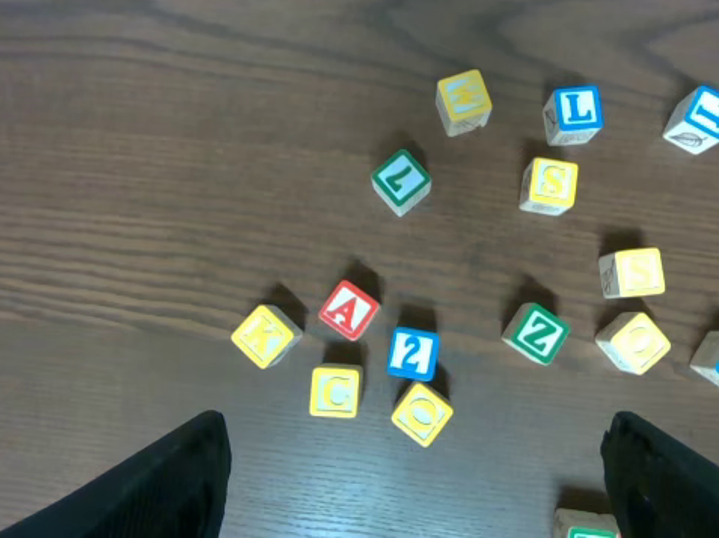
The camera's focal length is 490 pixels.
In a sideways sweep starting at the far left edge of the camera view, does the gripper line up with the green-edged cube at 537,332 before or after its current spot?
After.

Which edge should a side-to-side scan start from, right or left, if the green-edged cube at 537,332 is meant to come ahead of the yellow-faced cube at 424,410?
Right.

